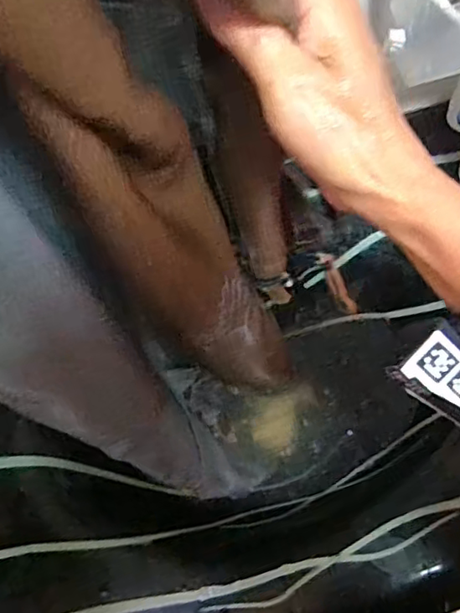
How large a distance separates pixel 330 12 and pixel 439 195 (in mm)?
85

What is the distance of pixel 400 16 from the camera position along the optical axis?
1.710ft

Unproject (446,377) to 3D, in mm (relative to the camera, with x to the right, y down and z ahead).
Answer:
(99, 33, 262)

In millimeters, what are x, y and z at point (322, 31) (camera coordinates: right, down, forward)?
(37, -106, 239)

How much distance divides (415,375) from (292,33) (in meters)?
0.15

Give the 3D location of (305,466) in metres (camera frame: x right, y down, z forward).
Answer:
(0.082, 0.171, 0.623)

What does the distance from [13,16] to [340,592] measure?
493 millimetres

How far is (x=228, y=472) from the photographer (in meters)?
0.60

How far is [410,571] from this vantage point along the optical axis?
497 millimetres

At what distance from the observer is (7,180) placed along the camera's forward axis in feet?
0.68

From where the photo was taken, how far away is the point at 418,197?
0.25 meters

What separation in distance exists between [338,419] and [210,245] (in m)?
0.35

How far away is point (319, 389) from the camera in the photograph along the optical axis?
0.65m

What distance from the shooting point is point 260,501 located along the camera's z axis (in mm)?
620

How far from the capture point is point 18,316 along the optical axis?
0.835 feet

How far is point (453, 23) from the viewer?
1.641 feet

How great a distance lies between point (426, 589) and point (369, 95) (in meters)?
0.43
